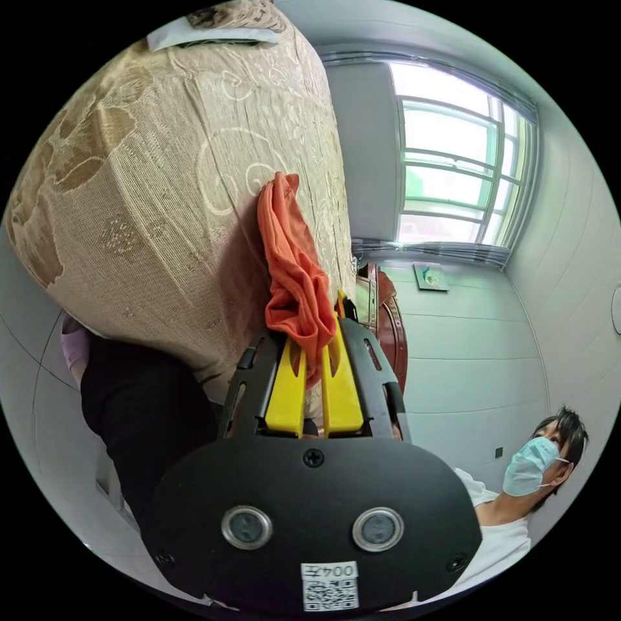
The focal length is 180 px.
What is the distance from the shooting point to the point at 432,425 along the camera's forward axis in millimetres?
1504

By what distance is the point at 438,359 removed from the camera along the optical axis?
1907 millimetres

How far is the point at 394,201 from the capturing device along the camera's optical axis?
7.457 ft

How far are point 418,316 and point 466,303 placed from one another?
93.2 centimetres

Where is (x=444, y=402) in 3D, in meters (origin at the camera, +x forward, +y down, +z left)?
(1.609, 0.961, -1.455)

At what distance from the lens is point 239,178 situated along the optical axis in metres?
0.235

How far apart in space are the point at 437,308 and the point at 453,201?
1.808 meters

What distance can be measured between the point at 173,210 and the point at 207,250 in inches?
2.55

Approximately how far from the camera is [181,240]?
0.155 meters

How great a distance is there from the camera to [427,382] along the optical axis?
1.792 m

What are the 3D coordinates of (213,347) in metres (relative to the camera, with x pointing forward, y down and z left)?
(0.235, 0.044, 0.144)

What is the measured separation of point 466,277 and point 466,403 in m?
2.148

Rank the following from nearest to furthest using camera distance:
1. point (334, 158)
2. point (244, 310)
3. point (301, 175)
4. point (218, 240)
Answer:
point (218, 240) < point (244, 310) < point (301, 175) < point (334, 158)

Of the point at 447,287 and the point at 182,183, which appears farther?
the point at 447,287

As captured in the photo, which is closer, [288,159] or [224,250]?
[224,250]

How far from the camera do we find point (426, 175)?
6.206 feet

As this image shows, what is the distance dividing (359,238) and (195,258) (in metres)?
3.147

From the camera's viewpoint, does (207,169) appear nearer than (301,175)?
Yes

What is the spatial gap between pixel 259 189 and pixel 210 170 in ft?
0.486

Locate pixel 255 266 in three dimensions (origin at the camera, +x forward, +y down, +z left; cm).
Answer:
(30.1, -8.6, 10.2)

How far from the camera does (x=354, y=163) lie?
6.300ft

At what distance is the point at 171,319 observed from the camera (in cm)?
17.2

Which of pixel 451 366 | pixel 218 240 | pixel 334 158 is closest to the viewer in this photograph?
pixel 218 240
